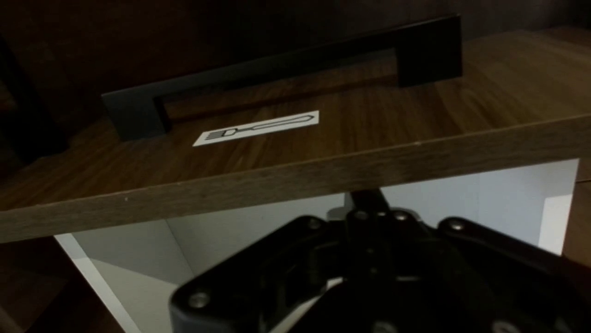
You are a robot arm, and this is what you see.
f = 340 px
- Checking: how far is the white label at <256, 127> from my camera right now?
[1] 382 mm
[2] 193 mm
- 2
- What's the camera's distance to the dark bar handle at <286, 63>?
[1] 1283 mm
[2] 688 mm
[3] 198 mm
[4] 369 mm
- 3
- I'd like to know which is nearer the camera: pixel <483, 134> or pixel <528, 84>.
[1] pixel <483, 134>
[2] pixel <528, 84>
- 1
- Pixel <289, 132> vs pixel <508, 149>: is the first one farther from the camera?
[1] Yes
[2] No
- 1
